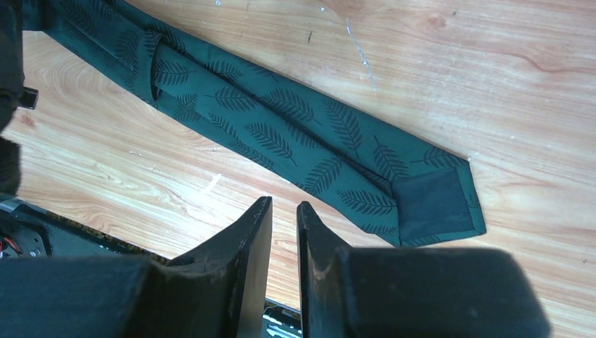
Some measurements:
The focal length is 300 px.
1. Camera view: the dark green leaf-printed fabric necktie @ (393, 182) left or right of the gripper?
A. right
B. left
A
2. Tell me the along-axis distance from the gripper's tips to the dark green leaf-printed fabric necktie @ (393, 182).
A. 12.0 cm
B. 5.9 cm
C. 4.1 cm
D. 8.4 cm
C
